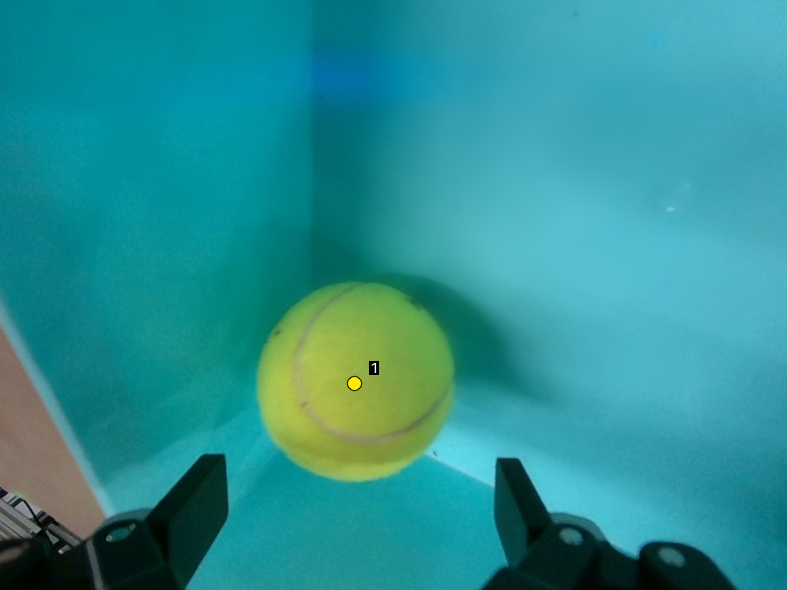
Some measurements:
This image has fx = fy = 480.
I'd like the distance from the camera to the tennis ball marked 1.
14.3 centimetres

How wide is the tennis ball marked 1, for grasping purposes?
6.3 centimetres

